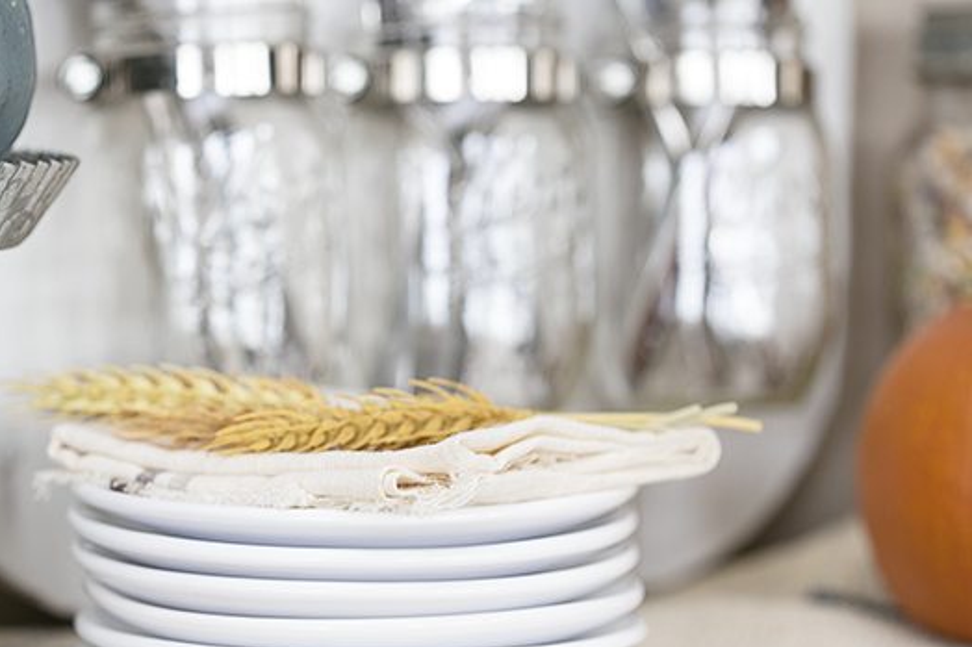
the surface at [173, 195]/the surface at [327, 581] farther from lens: The surface at [173, 195]
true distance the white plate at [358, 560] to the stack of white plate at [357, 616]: 18 millimetres
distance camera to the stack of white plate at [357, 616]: 806 millimetres
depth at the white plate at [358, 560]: 798 millimetres
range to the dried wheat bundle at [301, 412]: 823 millimetres
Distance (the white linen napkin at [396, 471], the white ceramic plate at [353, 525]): 23 millimetres
